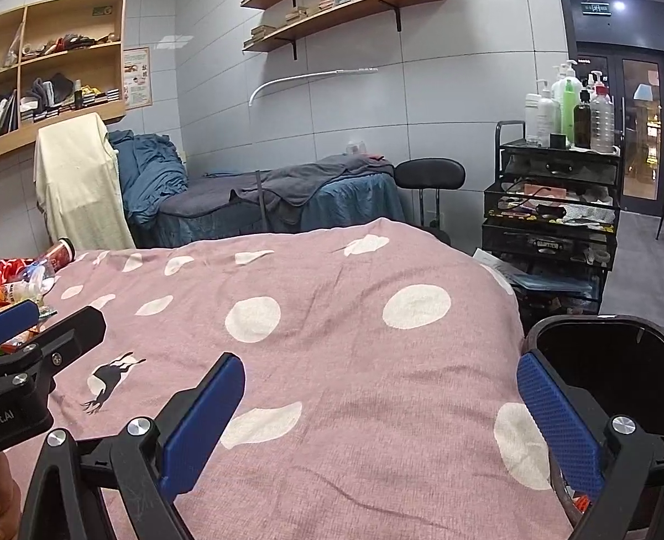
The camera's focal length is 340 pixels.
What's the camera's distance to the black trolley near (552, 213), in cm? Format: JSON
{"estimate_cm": 61.4}
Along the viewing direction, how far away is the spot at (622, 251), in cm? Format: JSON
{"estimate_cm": 201.4}
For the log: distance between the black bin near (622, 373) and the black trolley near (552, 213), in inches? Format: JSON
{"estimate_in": 16.1}
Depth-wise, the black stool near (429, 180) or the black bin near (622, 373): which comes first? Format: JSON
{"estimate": "black bin"}
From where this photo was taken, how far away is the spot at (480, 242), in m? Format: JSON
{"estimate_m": 1.393}
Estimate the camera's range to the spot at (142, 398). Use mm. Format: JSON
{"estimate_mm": 262}
